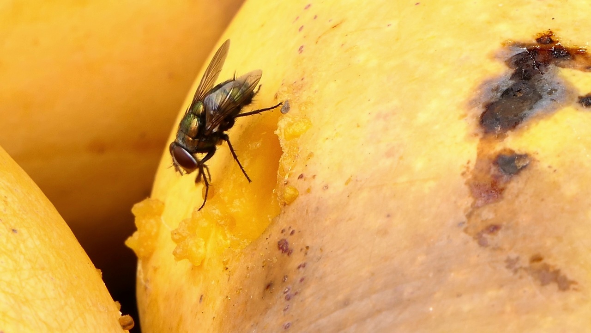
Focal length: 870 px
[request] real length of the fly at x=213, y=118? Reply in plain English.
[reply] The estimate for the length of the fly at x=213, y=118 is 1.1 centimetres.
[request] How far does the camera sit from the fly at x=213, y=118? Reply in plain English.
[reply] The fly at x=213, y=118 appears at a camera distance of 5.8 centimetres.
